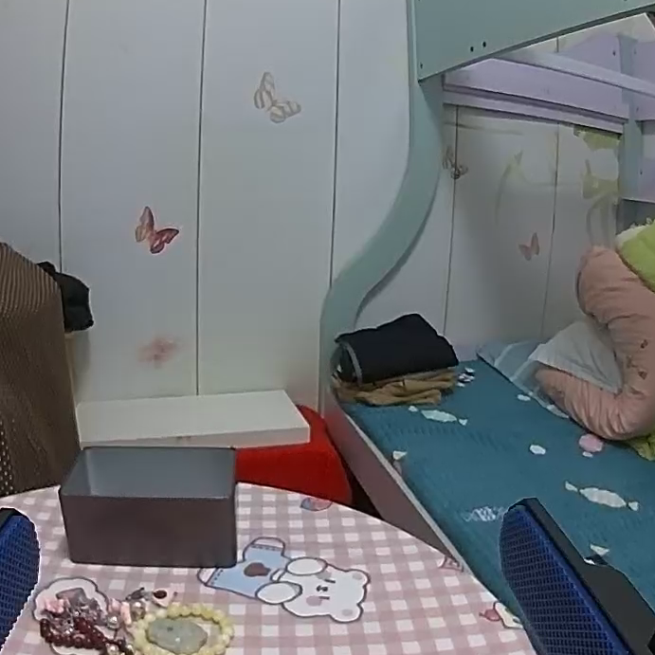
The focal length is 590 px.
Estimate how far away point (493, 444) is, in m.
1.350
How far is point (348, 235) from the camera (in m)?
1.769
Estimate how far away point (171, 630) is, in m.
0.382
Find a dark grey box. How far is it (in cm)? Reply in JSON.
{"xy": [133, 502], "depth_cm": 44.8}
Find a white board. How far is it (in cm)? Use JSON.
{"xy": [270, 7], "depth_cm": 154.1}
